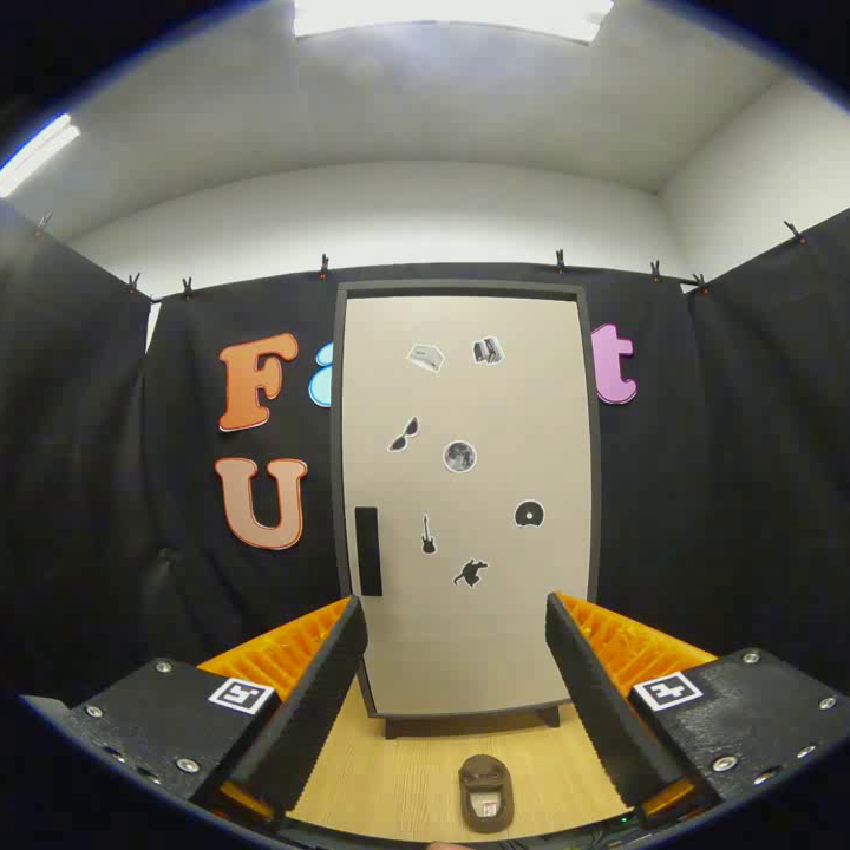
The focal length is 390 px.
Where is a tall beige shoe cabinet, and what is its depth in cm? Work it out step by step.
Position in the image: (468, 497)
Edges: (344, 503), (593, 497)
Size in pixels = √((593 - 344)² + (503 - 497)²) = 249 px
Real size ≈ 26.0 cm
Depth = focal length · real size / size in pixels = 390 · 26.0 / 249 = 40.7 cm
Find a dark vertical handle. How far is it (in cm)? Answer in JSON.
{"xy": [366, 550], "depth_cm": 36.5}
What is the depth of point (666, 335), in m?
1.019
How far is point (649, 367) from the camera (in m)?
1.006
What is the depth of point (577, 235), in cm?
129.3
